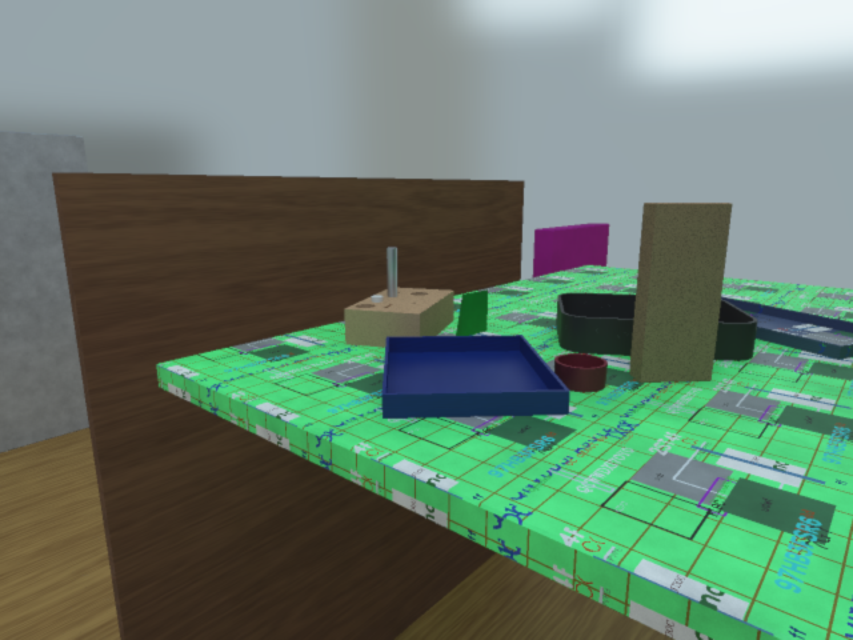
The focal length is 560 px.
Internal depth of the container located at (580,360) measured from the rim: 2 centimetres
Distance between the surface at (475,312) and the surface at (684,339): 28 centimetres
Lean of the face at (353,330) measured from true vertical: 0°
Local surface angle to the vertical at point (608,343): 0°
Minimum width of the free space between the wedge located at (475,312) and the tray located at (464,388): 7 centimetres
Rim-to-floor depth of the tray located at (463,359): 2 centimetres
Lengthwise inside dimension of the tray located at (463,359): 19 centimetres
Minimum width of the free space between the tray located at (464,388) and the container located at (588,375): 1 centimetre
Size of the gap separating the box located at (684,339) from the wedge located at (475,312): 23 centimetres
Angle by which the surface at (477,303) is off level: 90°
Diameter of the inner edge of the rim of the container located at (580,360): 5 centimetres
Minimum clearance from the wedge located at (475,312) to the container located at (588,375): 19 centimetres
